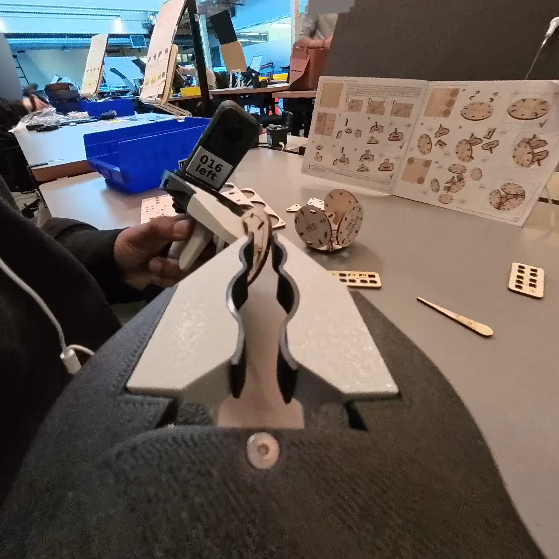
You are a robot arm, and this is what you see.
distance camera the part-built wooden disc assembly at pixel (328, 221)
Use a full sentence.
From the viewpoint of this photo, the part-built wooden disc assembly at pixel (328, 221) is 12 inches away.
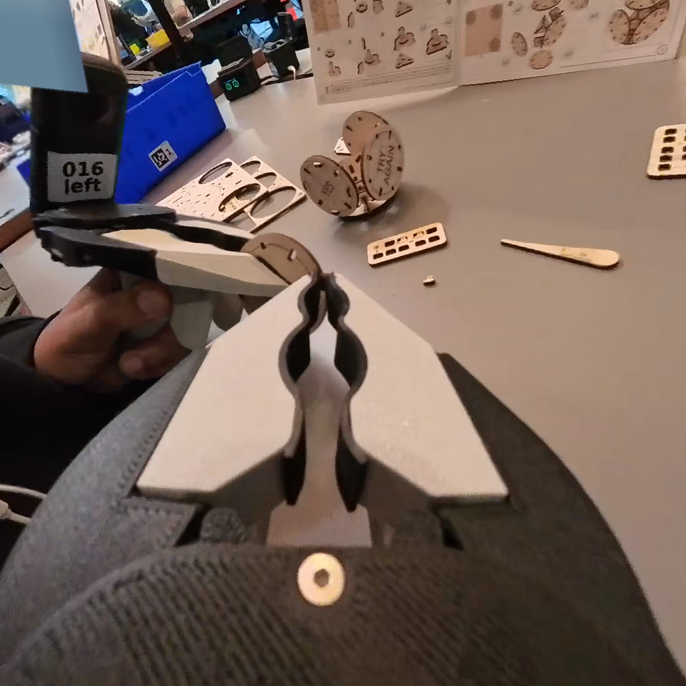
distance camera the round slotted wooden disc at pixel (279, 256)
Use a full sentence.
From the viewpoint of this photo, the round slotted wooden disc at pixel (279, 256) is 7 inches away.
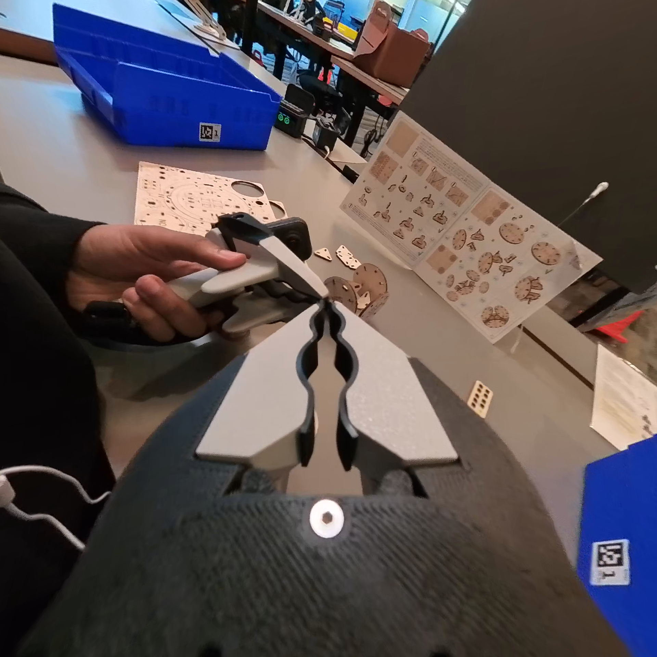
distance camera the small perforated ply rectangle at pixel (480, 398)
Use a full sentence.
From the viewpoint of this photo, the small perforated ply rectangle at pixel (480, 398) is 14 inches away.
